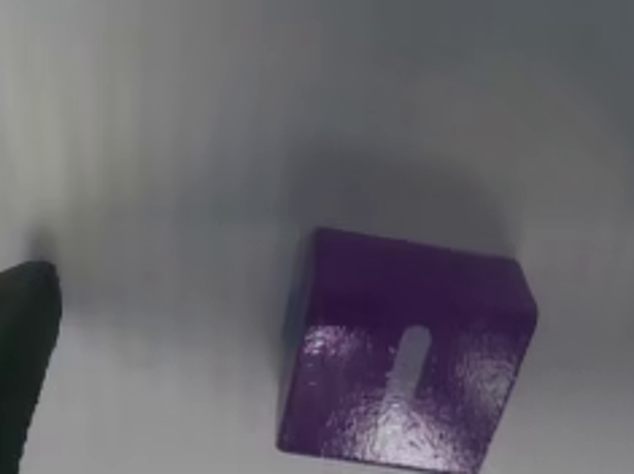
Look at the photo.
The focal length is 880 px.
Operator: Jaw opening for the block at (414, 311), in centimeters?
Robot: Something like 3.0 centimeters.
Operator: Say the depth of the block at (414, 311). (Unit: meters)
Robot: It's roughly 0.112 meters from the lens.
